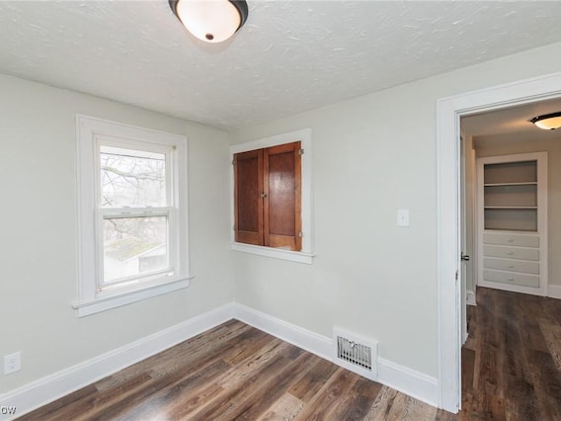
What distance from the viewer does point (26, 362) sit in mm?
1734

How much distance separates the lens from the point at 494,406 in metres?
1.79

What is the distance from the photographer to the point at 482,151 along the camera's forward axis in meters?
4.31

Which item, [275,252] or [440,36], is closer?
[440,36]

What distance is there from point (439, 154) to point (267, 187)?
61.9 inches

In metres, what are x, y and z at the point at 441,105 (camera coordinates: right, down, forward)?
(1.09, -0.71, 1.76)

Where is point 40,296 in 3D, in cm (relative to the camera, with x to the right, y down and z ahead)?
(-171, 62, 180)

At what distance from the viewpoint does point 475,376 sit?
2.11 metres

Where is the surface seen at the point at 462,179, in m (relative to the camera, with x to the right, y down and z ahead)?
(1.66, -0.28, 2.36)

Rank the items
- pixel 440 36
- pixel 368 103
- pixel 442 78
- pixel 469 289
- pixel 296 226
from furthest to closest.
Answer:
pixel 469 289 > pixel 296 226 > pixel 368 103 > pixel 442 78 > pixel 440 36

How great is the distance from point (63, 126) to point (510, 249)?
5784 mm

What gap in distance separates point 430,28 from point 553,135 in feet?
12.8

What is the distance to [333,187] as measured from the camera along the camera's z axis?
2290 mm

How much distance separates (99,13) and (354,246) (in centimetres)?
213

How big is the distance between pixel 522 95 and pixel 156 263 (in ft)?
9.99

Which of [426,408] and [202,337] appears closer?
[426,408]

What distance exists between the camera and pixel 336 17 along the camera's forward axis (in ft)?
3.88

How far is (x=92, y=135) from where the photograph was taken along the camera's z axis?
2.02m

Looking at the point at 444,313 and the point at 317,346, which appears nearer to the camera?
the point at 444,313

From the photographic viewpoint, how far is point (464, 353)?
2.43 meters

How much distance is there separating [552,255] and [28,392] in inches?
240

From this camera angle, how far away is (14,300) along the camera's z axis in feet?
5.56

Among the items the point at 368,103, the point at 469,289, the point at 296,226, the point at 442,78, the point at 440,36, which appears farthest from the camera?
the point at 469,289
